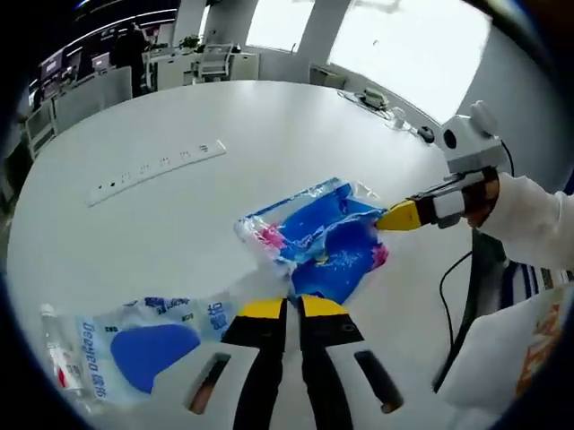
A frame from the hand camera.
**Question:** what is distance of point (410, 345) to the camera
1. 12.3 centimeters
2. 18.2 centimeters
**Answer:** 2.

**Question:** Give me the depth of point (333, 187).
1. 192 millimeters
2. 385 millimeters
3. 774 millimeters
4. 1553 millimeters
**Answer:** 1.

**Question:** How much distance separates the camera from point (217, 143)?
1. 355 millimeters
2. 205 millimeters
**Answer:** 1.

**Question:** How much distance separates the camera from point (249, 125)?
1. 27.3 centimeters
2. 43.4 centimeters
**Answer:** 2.

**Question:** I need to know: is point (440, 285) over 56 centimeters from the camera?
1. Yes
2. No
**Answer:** 2.

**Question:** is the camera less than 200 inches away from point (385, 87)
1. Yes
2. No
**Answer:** 1.

